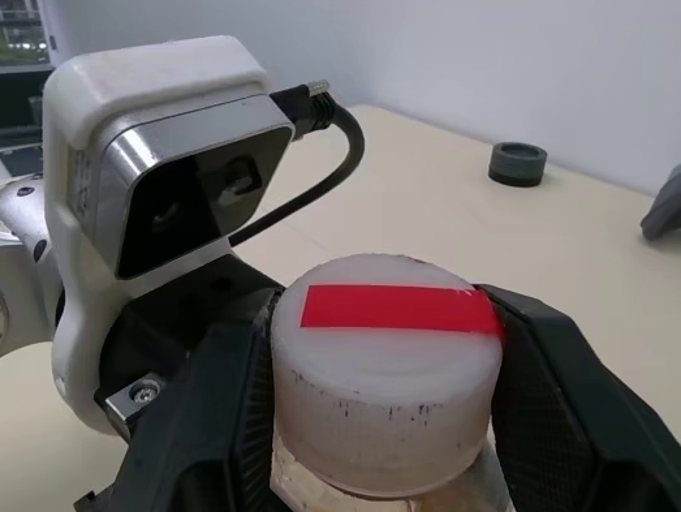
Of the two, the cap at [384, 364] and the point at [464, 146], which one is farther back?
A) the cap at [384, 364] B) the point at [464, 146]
B
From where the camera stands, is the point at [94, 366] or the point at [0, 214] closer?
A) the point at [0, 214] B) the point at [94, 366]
B
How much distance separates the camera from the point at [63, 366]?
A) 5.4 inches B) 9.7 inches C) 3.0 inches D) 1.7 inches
A
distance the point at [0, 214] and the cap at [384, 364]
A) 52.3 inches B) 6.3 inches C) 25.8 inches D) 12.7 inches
B
